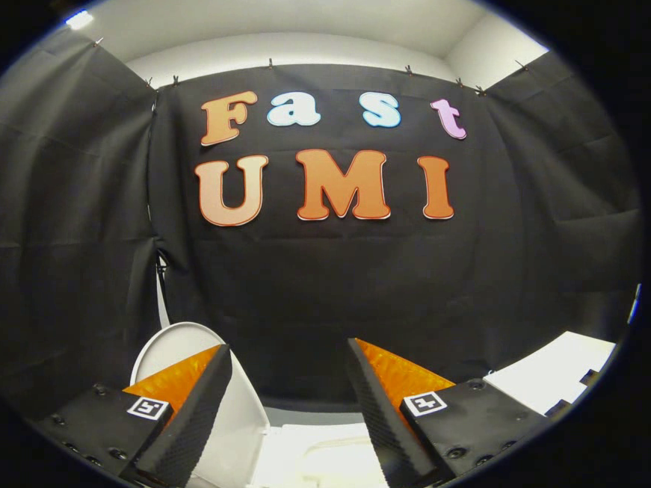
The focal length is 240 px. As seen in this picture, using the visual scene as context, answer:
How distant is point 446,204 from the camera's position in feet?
3.697

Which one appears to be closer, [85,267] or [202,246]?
[85,267]

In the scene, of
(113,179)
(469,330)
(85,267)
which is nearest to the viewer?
(85,267)

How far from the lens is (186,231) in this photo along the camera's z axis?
1166mm

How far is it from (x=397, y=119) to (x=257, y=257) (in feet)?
3.673

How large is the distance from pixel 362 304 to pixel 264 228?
61.7cm

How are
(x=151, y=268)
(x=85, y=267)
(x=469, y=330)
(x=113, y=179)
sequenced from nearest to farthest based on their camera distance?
1. (x=85, y=267)
2. (x=113, y=179)
3. (x=151, y=268)
4. (x=469, y=330)

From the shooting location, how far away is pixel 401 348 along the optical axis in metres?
1.135

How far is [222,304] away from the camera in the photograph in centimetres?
114.6

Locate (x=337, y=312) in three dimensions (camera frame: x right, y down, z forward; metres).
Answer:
(0.063, 0.365, 1.113)

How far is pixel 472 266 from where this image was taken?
1.130 metres

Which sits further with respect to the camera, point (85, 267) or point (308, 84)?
point (308, 84)

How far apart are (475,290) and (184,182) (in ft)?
5.609

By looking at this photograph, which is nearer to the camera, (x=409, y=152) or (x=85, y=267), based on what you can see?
(x=85, y=267)

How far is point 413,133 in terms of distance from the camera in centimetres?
113.8

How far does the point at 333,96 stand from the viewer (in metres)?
1.141

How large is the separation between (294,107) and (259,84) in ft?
1.118

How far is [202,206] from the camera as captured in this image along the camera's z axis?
3.658ft

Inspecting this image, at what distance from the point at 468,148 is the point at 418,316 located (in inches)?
43.59

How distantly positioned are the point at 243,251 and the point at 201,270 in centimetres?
28.1

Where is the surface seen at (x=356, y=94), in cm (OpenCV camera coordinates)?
(21.6, -97.3, 114.7)

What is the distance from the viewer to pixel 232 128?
3.665 ft

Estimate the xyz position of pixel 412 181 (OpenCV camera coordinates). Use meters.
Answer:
(0.435, -0.351, 1.122)
